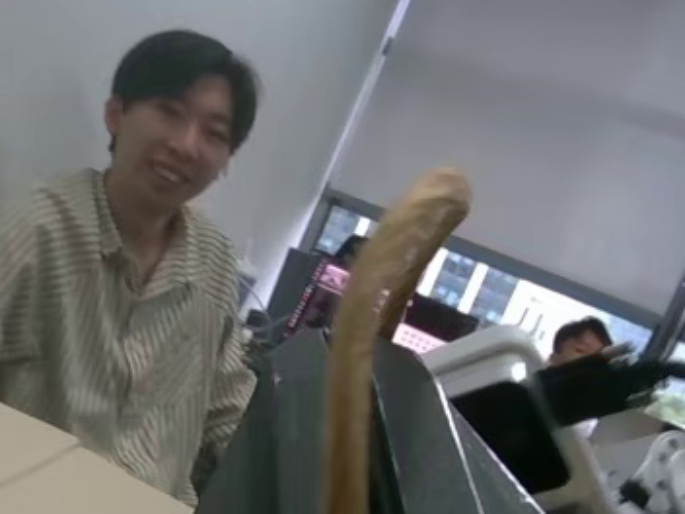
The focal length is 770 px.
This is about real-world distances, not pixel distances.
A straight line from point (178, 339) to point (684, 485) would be 34in long.
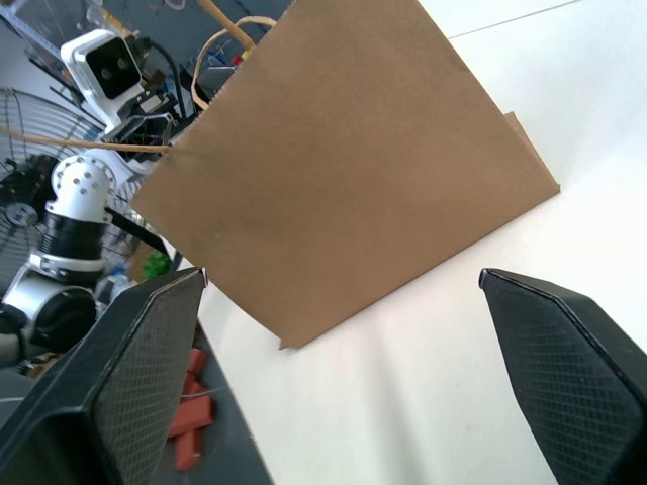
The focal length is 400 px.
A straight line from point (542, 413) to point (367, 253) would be 7in long.
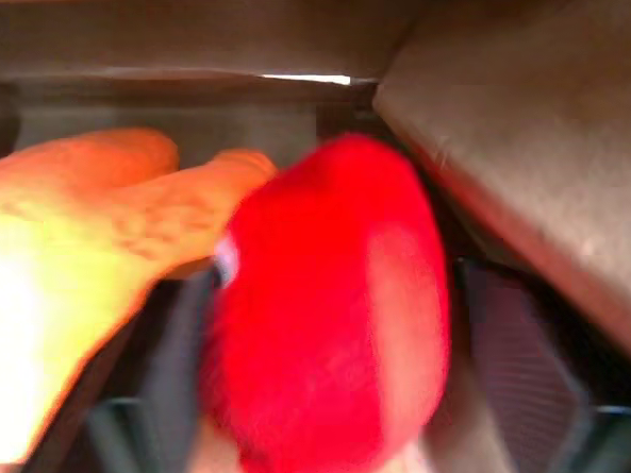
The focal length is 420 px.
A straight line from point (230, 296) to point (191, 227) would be 1in long.
